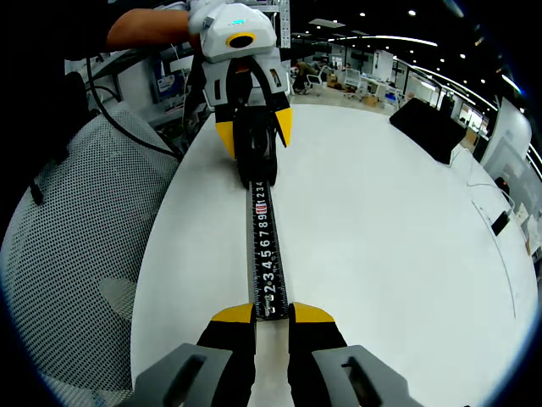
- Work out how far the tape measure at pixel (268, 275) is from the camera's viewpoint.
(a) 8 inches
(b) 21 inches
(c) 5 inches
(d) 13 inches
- (c)
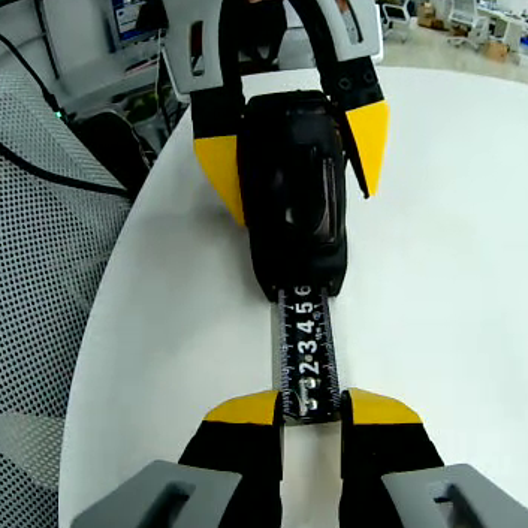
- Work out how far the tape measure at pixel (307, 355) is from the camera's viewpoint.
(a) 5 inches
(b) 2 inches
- (a)
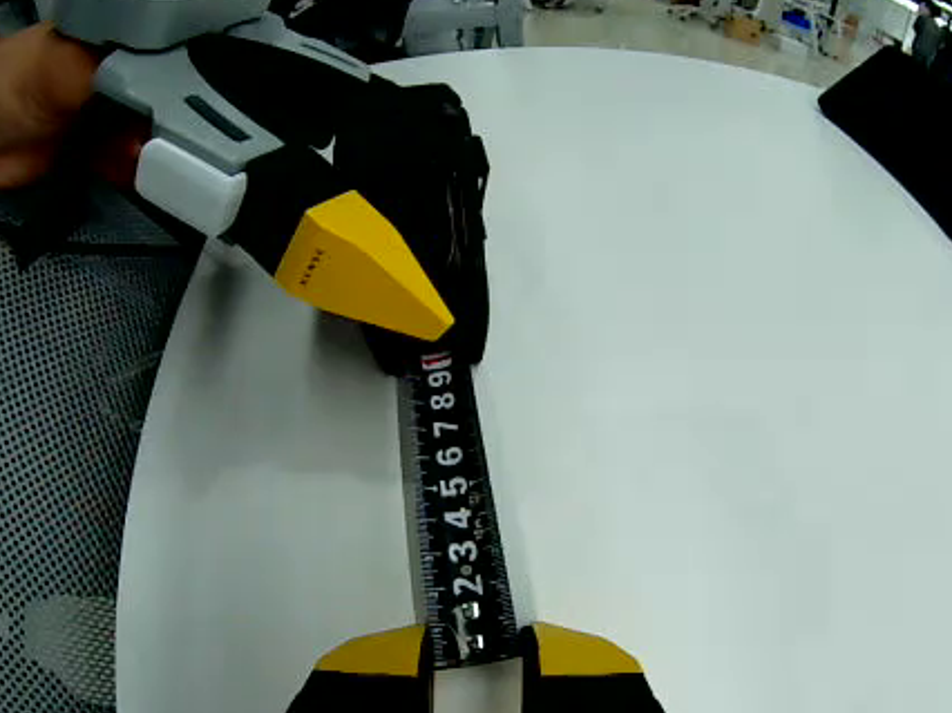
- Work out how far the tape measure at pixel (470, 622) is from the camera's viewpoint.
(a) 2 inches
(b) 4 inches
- (b)
